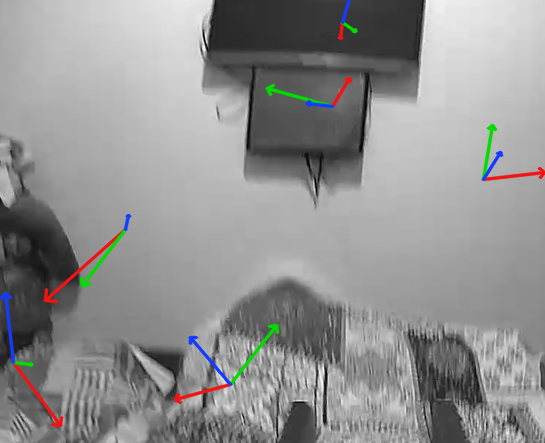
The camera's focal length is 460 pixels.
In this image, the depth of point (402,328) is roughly 1.0 m.
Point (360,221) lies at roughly 1.6 m from the camera.
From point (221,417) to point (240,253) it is 1.0 m.
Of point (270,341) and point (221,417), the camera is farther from point (270,341).
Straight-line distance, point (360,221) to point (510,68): 0.8 m.
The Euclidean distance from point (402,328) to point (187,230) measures 1.0 m.
